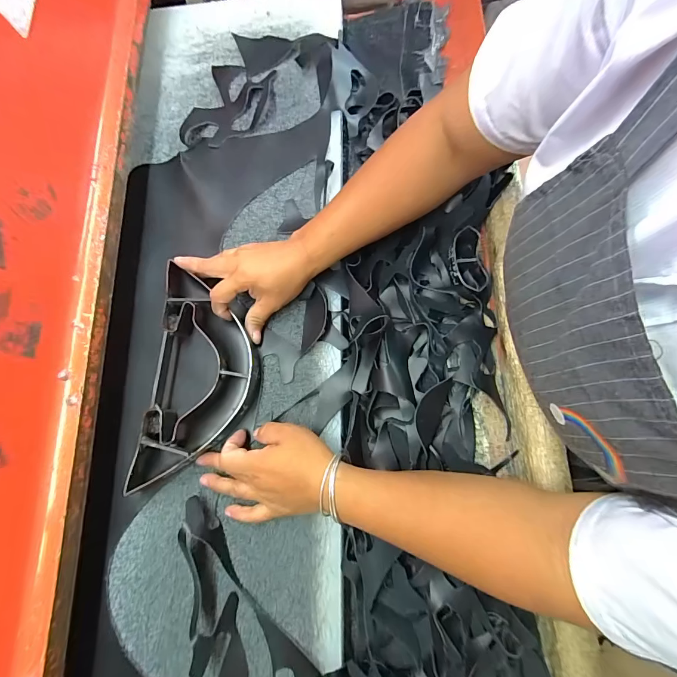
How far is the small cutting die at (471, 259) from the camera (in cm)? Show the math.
Edges: (464, 227), (478, 293)
Physical size: about 7.9 cm
Size in pixels = sqrt((478 - 464)^2 + (293 - 227)^2) = 67 px
Focal length: about 350 px
Depth = focal length * physical size / size in pixels = 350 * 7.9 / 67 = 41.3 cm
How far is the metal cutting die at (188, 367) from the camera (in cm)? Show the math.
Edges: (171, 260), (125, 497)
Physical size: about 28.2 cm
Size in pixels = sqrt((171 - 125)^2 + (497 - 260)^2) = 241 px
Depth = focal length * physical size / size in pixels = 350 * 28.2 / 241 = 41.0 cm
